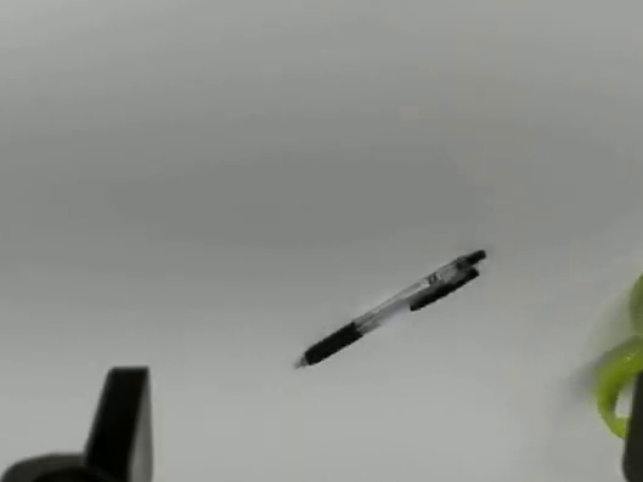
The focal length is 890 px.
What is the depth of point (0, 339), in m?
0.605
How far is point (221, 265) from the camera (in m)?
0.554
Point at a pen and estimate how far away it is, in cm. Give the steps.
Location: (458, 271)
Edge pixels: (299, 367), (485, 256)
Size in the image = √((485 - 299)² + (367 - 256)²) = 217 px
Real size ≈ 13.6 cm
Depth = focal length · real size / size in the image = 890 · 13.6 / 217 = 55.8 cm
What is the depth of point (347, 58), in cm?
48.1
